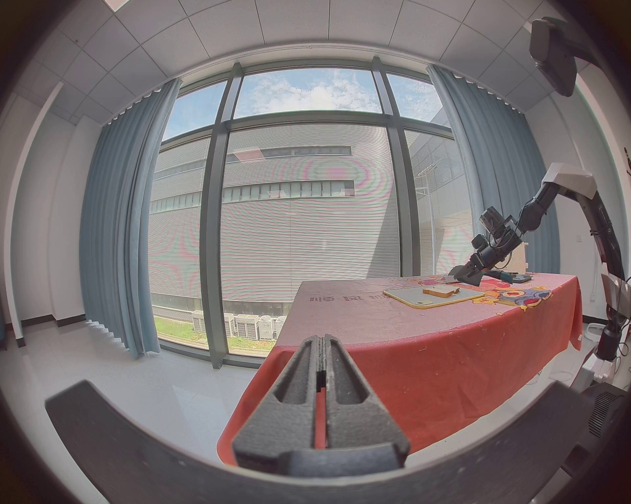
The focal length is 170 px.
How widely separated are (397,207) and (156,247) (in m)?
2.035

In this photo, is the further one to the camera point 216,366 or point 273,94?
point 273,94

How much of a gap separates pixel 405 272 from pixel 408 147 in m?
1.030

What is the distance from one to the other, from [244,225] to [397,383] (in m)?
1.257

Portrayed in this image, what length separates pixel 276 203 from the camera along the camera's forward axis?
3.965 ft

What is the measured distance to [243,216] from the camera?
121.3cm

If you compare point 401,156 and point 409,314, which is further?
point 401,156

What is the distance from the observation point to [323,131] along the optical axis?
1.204 m

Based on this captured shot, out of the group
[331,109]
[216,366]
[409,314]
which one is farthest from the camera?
[331,109]

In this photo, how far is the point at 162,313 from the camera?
1196 millimetres

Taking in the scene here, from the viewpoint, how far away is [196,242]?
1177 millimetres

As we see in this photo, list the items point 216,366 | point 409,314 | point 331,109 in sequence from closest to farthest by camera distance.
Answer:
point 409,314
point 216,366
point 331,109

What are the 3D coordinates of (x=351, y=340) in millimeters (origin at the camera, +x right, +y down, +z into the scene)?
(53, 127, 223)

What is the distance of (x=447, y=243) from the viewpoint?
1.176 meters

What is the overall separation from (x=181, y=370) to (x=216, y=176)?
152.9cm

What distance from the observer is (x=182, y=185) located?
1173 mm

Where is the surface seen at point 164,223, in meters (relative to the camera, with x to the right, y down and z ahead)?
(-1.286, -0.231, 1.183)

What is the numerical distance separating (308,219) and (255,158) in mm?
650

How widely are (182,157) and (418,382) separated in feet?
6.295

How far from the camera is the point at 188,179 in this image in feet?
3.838

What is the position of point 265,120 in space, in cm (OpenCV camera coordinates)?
(-39.3, -104.5, 116.0)

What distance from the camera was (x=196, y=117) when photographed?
1.161 metres

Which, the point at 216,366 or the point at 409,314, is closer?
the point at 409,314
